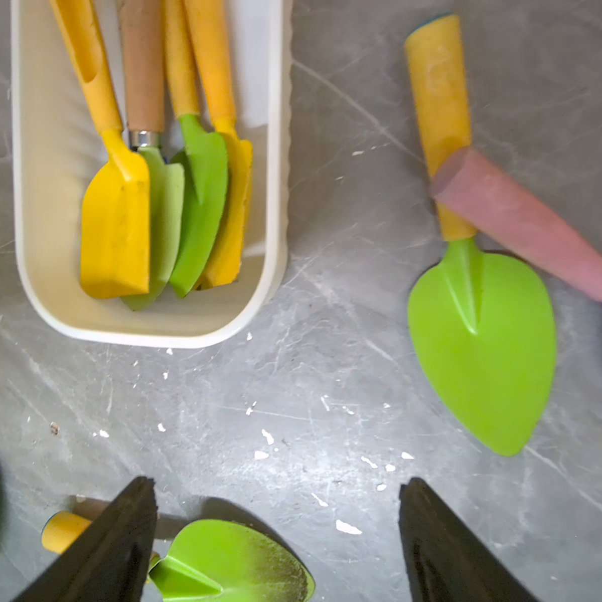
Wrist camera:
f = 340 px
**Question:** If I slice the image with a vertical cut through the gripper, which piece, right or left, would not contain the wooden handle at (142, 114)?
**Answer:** Right

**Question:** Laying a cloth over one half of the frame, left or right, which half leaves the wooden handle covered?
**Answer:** Left

